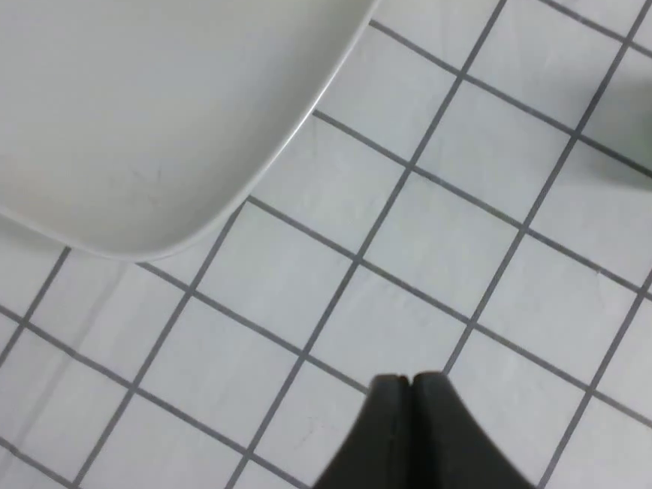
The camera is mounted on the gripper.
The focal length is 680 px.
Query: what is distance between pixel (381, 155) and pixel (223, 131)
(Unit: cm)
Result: Approx. 5.9 cm.
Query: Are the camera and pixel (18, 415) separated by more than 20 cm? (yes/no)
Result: Yes.
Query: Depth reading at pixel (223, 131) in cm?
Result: Approx. 25.7 cm.
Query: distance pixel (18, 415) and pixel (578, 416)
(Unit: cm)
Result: Approx. 20.5 cm.
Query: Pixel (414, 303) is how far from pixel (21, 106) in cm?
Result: Approx. 16.4 cm.
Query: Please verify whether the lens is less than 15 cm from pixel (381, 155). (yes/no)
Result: No.
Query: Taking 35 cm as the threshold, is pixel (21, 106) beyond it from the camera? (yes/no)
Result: No.
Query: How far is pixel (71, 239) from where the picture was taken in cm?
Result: Approx. 24.1 cm.
